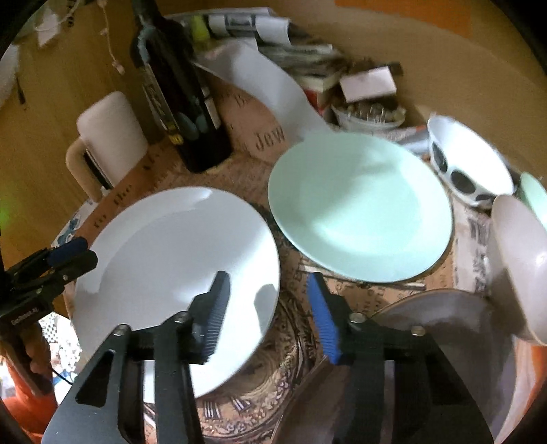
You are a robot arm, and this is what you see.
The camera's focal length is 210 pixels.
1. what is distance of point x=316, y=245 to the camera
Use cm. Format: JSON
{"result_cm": 15.9}
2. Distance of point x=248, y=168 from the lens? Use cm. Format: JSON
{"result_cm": 23.2}
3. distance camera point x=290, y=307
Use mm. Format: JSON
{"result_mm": 140}
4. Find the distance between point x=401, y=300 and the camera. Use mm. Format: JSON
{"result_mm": 97}
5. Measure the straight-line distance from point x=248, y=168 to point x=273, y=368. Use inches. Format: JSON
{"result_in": 7.8}
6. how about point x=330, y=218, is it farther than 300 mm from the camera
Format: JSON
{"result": false}
